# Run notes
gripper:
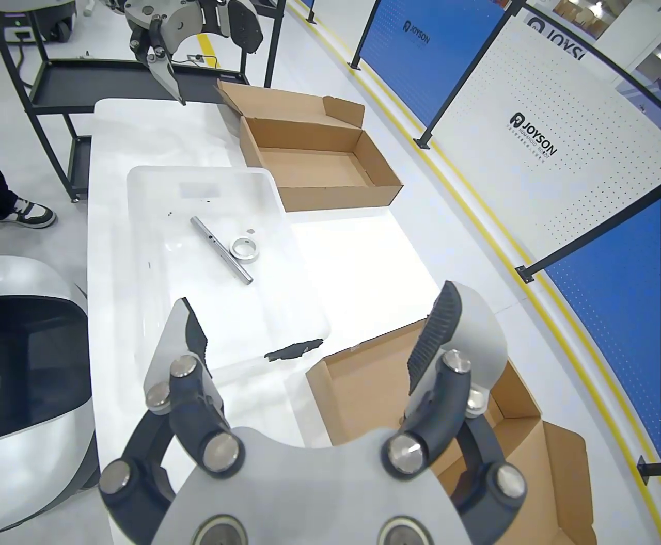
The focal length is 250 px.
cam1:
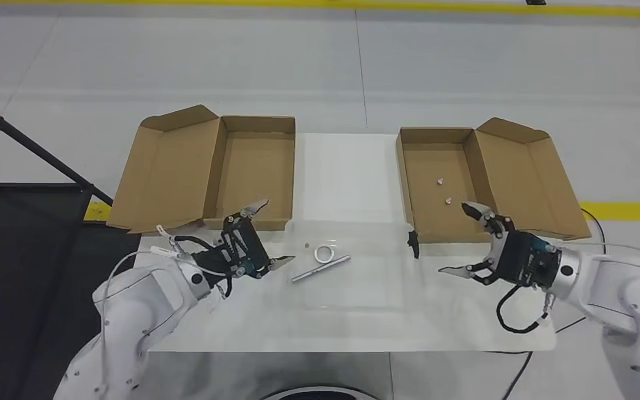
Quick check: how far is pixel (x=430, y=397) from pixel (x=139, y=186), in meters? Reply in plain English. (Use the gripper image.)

Just about 0.417 m.

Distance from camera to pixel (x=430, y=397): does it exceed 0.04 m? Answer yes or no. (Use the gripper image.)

yes

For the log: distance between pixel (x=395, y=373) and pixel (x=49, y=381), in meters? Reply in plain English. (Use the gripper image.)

My estimate is 0.715 m.

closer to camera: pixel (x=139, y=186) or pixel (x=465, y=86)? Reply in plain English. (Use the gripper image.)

Looks like pixel (x=139, y=186).

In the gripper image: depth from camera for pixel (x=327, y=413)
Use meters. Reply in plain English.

Around 0.311 m.

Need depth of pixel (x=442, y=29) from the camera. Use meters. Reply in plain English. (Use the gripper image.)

It's about 1.696 m away.

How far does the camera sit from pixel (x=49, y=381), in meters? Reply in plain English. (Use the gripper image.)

It's roughly 0.502 m from the lens.

